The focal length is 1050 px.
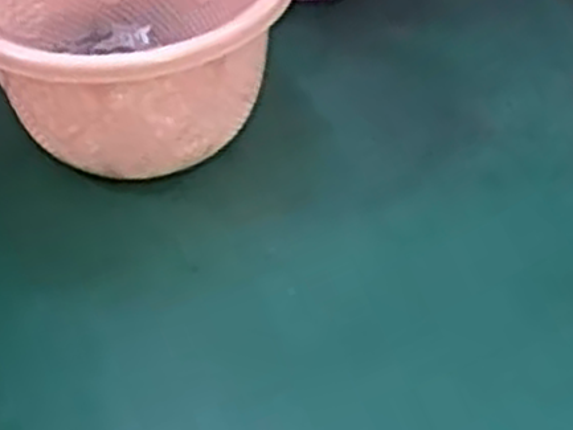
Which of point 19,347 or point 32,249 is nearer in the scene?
point 19,347

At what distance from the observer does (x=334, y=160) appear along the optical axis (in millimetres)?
477

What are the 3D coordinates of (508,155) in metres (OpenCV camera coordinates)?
(0.103, -0.028, 0.488)

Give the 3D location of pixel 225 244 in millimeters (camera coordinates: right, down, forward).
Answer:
(-26, 12, 455)

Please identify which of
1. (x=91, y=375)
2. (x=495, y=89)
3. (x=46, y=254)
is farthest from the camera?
(x=495, y=89)

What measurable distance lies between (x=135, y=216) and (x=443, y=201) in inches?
5.42

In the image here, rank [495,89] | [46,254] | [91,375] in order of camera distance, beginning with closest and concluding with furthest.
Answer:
1. [91,375]
2. [46,254]
3. [495,89]

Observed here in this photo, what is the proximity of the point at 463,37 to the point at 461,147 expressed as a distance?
0.092 m

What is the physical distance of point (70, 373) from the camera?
1.345ft

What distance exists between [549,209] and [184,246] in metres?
0.161

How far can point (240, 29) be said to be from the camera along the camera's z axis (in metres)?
0.426

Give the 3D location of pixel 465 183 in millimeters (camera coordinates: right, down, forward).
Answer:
(81, -14, 474)

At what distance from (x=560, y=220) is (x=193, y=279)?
162 mm

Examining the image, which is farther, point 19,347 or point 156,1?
point 156,1

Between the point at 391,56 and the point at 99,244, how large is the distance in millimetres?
186

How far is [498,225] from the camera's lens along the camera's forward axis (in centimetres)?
45.3

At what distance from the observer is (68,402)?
39.9cm

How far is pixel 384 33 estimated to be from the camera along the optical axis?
568 millimetres

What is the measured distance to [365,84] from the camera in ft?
1.716

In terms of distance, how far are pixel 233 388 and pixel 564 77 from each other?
9.74 inches

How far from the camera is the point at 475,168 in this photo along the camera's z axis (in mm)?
480

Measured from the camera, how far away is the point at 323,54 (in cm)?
55.0

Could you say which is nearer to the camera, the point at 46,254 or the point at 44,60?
the point at 44,60
